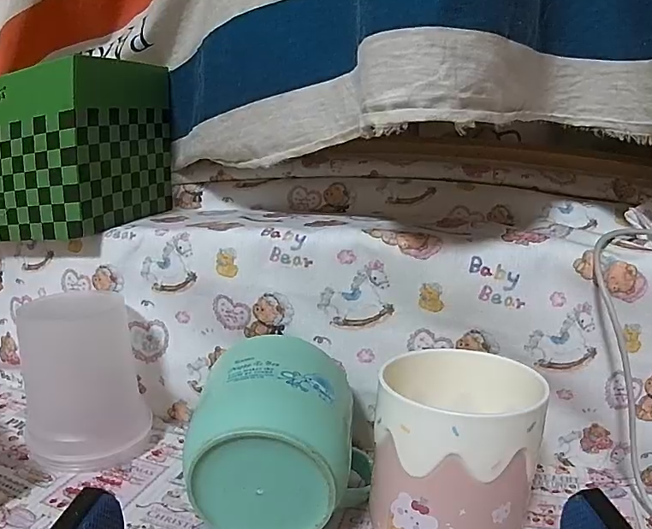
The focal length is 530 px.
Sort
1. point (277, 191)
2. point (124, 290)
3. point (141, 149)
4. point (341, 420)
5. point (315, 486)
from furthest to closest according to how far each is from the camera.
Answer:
point (277, 191) > point (141, 149) > point (124, 290) > point (341, 420) > point (315, 486)

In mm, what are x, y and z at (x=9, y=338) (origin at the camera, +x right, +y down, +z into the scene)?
(-283, 57, 407)

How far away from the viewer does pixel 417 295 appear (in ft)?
1.049

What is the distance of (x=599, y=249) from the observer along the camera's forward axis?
0.290 m

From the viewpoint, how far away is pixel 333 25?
31.2 cm

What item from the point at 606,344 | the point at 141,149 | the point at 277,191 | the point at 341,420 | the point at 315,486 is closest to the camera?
the point at 315,486

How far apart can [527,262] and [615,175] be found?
189mm

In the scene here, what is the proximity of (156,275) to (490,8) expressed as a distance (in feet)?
0.901

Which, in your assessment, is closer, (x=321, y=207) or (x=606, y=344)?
(x=606, y=344)

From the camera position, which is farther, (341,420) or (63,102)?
(63,102)

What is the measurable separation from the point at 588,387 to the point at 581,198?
168mm

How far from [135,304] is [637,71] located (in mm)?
384

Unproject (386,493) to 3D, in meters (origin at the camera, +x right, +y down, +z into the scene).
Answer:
(0.028, 0.108, 0.230)

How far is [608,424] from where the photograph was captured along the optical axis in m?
0.300

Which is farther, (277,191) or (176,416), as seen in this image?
(277,191)

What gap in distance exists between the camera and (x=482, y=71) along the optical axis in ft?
0.770

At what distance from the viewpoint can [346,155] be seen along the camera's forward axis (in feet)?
1.430

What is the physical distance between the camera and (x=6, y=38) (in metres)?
0.410

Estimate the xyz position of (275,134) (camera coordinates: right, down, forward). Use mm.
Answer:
(-35, -91, 357)

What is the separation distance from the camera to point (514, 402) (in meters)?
0.255

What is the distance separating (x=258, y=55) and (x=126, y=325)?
0.669 feet

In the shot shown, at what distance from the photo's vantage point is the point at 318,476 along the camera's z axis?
22.6 centimetres

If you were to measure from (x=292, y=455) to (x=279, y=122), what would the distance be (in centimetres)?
22.5
